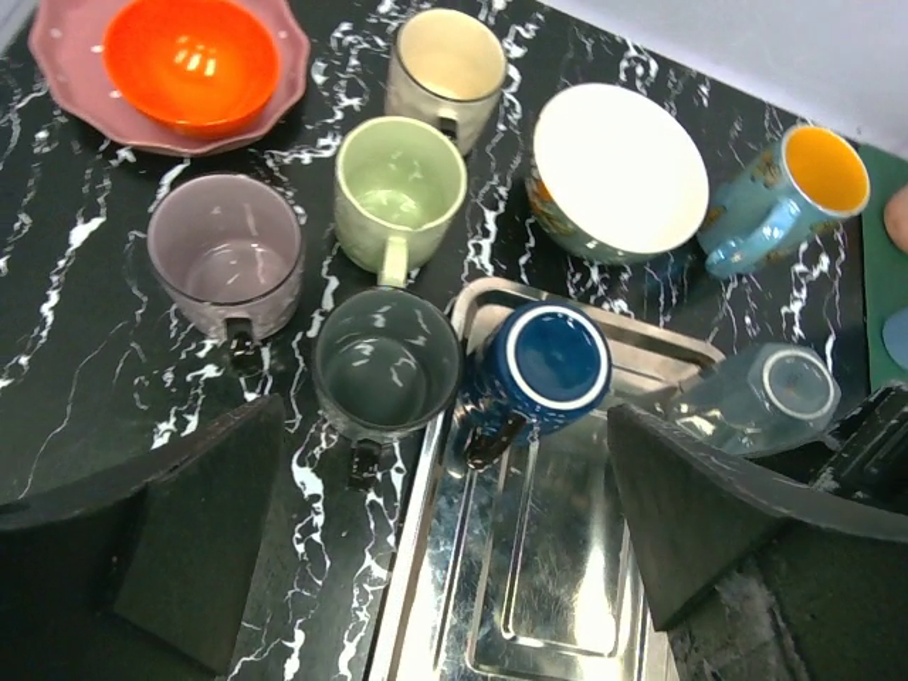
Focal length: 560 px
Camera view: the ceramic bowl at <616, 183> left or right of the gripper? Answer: Right.
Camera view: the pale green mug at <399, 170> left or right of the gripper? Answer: Left.
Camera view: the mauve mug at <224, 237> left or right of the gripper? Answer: Left.
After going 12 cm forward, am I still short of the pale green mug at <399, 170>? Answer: Yes.
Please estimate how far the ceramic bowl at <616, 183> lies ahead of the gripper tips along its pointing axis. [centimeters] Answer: 33.2 cm.
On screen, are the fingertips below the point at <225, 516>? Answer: No.
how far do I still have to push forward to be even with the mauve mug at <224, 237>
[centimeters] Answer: 23.1 cm.
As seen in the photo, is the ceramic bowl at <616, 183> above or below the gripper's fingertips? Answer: Above.
